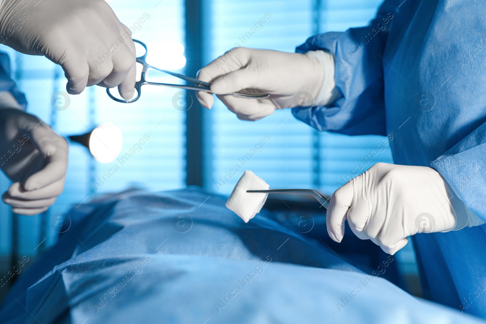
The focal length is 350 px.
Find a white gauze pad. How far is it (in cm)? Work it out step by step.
Location: (248, 199)
Edge pixels: (240, 216), (255, 175)
Size in the image = √((255 - 240)² + (216 - 175)²) = 44 px
True size ≈ 4.2 cm
Distance = focal length × true size / size in the image = 350 × 4.2 / 44 = 33.4 cm
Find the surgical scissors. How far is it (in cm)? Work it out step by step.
Location: (191, 80)
Edge pixels: (106, 89), (268, 94)
Size in the image = √((268 - 106)² + (94 - 89)²) = 162 px
True size ≈ 17.8 cm
Distance = focal length × true size / size in the image = 350 × 17.8 / 162 = 38.5 cm
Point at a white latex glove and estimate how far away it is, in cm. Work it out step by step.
Location: (270, 79)
Edge pixels: (199, 79), (333, 77)
Size in the image = √((333 - 199)² + (79 - 77)²) = 134 px
True size ≈ 16.6 cm
Distance = focal length × true size / size in the image = 350 × 16.6 / 134 = 43.4 cm
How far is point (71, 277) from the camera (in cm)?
31.0
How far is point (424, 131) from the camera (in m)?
0.325
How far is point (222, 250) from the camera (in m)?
0.360
